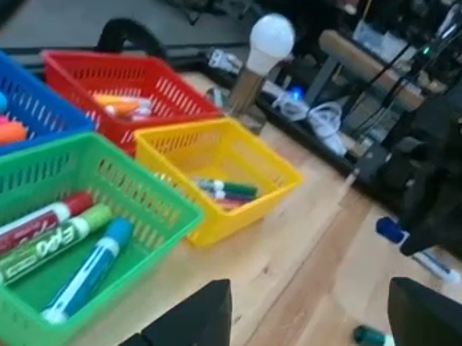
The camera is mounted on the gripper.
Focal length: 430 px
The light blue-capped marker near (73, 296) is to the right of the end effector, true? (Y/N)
N
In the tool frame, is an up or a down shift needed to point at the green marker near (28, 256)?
down
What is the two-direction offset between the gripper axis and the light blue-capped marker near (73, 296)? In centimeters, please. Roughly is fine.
left 13 cm and down 7 cm
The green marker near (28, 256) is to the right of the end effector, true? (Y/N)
N
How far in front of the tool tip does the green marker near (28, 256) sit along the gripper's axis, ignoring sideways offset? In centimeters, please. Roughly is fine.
15 cm
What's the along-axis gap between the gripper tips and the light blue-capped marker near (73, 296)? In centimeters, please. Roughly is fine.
13 cm
